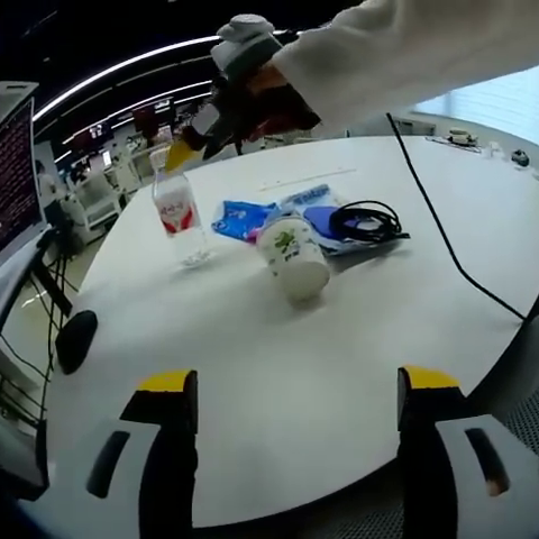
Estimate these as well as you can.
The paper cup is roughly 54 mm across.
Looking through the camera, the paper cup is about 252 mm away.
The paper cup at column 286, row 244 and the white sleeve at column 352, row 66 are 187 mm apart.
